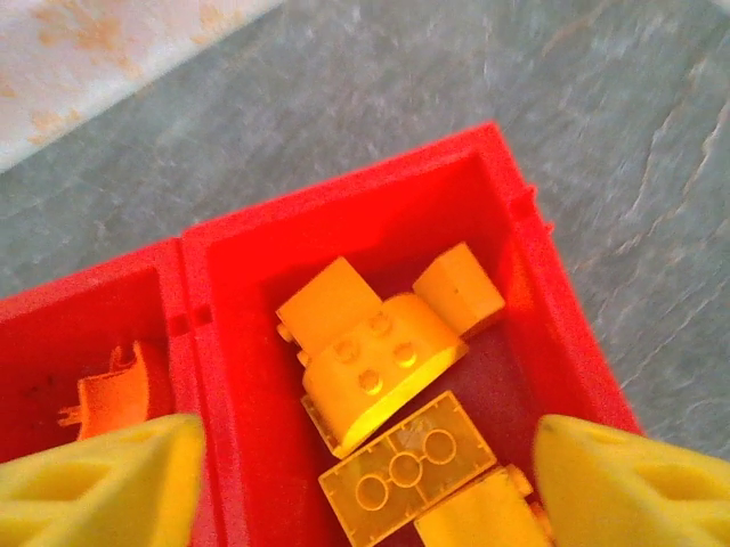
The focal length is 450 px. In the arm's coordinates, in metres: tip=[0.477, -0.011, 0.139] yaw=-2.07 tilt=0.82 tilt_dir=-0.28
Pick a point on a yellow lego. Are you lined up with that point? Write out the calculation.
Yellow lego: at (424, 458)
Going straight down, the gripper lands at: (423, 433)
Offset right in the picture ≈ 0.001 m
Offset up in the picture ≈ -0.010 m
Picture right, in the arm's axes = (cos(yaw), sin(yaw)) = (cos(-2.07), sin(-2.07)) = (-0.479, -0.878)
Picture up, in the arm's axes = (-sin(yaw), cos(yaw)) = (0.878, -0.479)
Move = offset right * picture right + offset up * picture up = 0.001 * (-0.479, -0.878) + (-0.010) * (0.878, -0.479) = (-0.009, 0.004) m
New position = tip + move = (0.477, -0.011) + (-0.009, 0.004) = (0.468, -0.007) m
Length of the move = sqrt((-0.009)^2 + 0.004^2) = 0.010 m
Lined up (within 0.02 m)? 0.010 < 0.02, so yes
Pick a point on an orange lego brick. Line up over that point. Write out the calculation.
Orange lego brick: at (454, 285)
Going straight down, the gripper lands at: (423, 433)
Offset right in the picture ≈ 0.017 m
Offset up in the picture ≈ 0.057 m
Picture right, in the arm's axes = (cos(yaw), sin(yaw)) = (cos(-2.07), sin(-2.07)) = (-0.479, -0.878)
Picture up, in the arm's axes = (-sin(yaw), cos(yaw)) = (0.878, -0.479)
Move = offset right * picture right + offset up * picture up = 0.017 * (-0.479, -0.878) + 0.057 * (0.878, -0.479) = (0.042, -0.042) m
New position = tip + move = (0.477, -0.011) + (0.042, -0.042) = (0.519, -0.053) m
Length of the move = sqrt(0.042^2 + (-0.042)^2) = 0.059 m
Lined up to begin with (within 0.02 m)? 0.059 >= 0.02, so no
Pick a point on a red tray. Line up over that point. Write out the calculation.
Red tray: at (389, 215)
Going straight down, the gripper lands at: (423, 433)
Offset right in the picture ≈ -0.005 m
Offset up in the picture ≈ 0.078 m
Picture right, in the arm's axes = (cos(yaw), sin(yaw)) = (cos(-2.07), sin(-2.07)) = (-0.479, -0.878)
Picture up, in the arm's axes = (-sin(yaw), cos(yaw)) = (0.878, -0.479)
Move = offset right * picture right + offset up * picture up = -0.005 * (-0.479, -0.878) + 0.078 * (0.878, -0.479) = (0.071, -0.033) m
New position = tip + move = (0.477, -0.011) + (0.071, -0.033) = (0.548, -0.044) m
Length of the move = sqrt(0.071^2 + (-0.033)^2) = 0.078 m
Lined up to begin with (within 0.02 m)? 0.078 >= 0.02, so no
